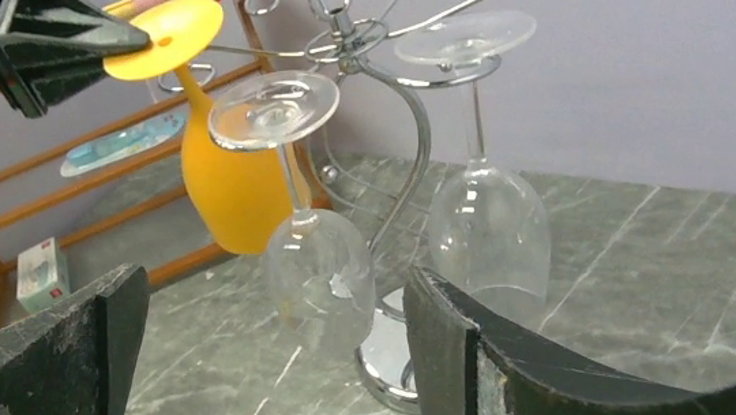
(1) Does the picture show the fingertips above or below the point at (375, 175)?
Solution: below
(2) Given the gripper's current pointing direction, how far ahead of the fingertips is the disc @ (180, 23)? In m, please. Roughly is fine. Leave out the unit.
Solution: 0.22
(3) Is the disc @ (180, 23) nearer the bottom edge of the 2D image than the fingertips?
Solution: no
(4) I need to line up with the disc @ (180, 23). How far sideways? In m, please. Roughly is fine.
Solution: left 0.06
